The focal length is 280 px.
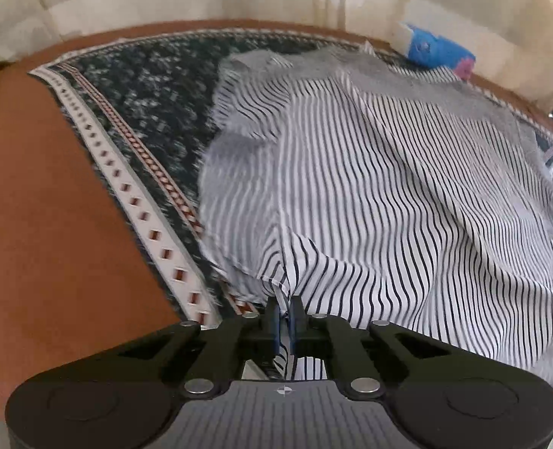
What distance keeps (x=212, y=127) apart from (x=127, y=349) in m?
0.217

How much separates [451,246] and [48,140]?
16.40 inches

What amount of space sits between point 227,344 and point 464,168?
0.299 meters

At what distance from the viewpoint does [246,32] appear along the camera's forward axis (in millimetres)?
372

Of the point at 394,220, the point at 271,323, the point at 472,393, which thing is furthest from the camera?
the point at 394,220

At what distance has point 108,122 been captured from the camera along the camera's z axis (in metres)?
0.246

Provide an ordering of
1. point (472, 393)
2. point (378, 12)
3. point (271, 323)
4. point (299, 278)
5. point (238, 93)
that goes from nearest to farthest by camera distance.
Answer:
point (472, 393) < point (271, 323) < point (299, 278) < point (238, 93) < point (378, 12)

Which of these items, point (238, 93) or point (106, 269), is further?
point (238, 93)

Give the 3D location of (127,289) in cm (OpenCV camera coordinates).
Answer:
(-10.3, 4.3, 17.3)

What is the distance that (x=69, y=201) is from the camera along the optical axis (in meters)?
0.199

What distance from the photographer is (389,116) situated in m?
0.268

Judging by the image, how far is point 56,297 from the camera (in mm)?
162

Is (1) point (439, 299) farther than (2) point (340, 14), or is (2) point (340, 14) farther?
(2) point (340, 14)

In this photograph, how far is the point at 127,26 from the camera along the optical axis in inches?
14.77

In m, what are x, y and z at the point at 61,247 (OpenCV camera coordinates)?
(-0.173, 0.016, 0.179)

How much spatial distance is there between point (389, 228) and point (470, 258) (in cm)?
8.4

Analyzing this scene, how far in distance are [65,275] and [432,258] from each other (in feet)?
0.922

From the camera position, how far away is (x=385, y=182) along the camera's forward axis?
229mm

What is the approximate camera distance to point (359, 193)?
0.212m

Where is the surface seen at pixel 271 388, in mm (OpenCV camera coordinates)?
(-1, 38, 58)

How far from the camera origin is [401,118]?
0.900ft

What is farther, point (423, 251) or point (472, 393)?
point (423, 251)

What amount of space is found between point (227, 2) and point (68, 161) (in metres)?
0.369
